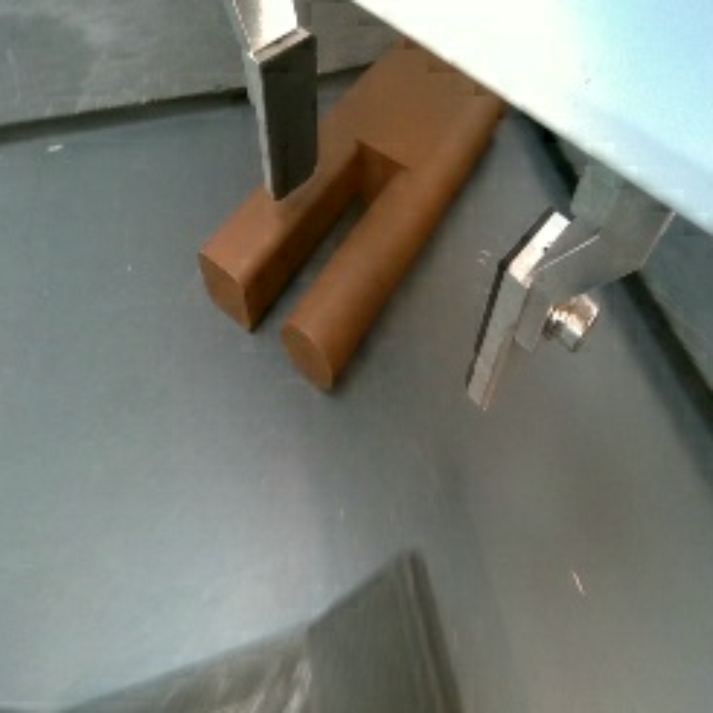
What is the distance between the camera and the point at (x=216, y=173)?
Close to 22.2 centimeters.
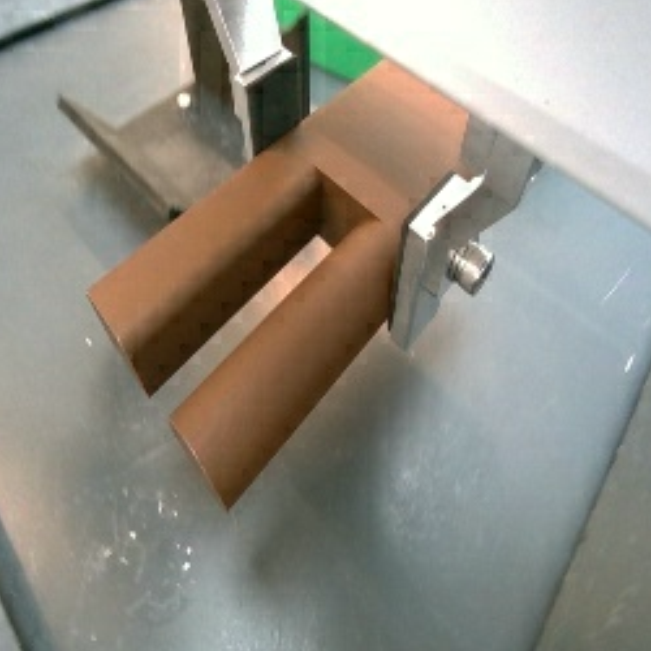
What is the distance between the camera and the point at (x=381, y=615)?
Close to 15.0 centimeters.
